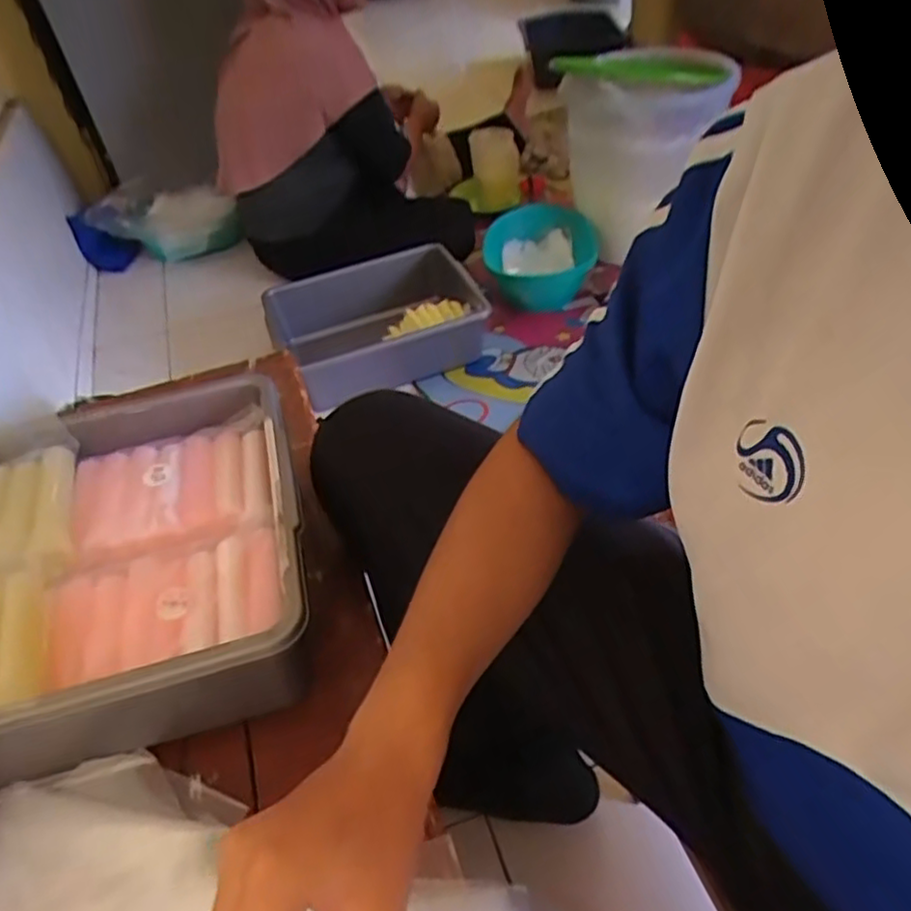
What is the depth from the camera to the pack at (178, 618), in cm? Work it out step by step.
Opposite edges: (49, 638), (279, 574)
Real span across the view ≈ 17.0 cm
Apparent span = sqrt((279 - 49)^2 + (638 - 574)^2) = 239 px
Focal length ≈ 690 px
Distance from the camera = focal length * real span / apparent span = 690 * 17.0 / 239 = 49.1 cm
